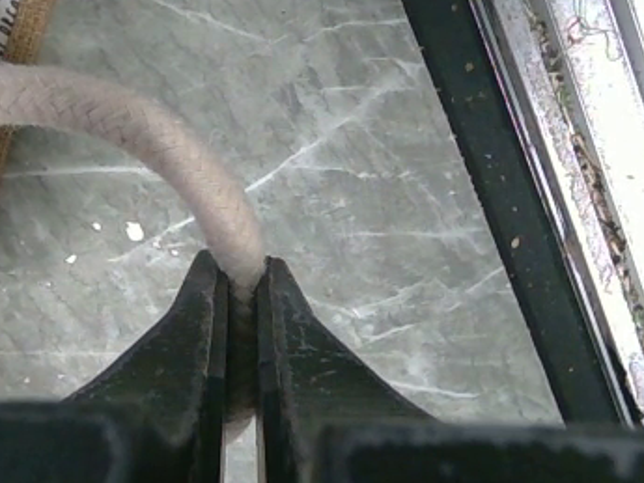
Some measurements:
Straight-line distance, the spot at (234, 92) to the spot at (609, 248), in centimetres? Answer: about 16.8 centimetres
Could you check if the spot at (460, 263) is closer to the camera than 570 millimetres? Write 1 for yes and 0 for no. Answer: 1
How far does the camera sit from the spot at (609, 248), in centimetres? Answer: about 31.4 centimetres
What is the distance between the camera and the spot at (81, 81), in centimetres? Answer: about 11.6 centimetres
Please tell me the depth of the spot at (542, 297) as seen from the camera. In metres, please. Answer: about 0.331 metres
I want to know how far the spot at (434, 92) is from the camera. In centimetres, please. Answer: about 28.9 centimetres
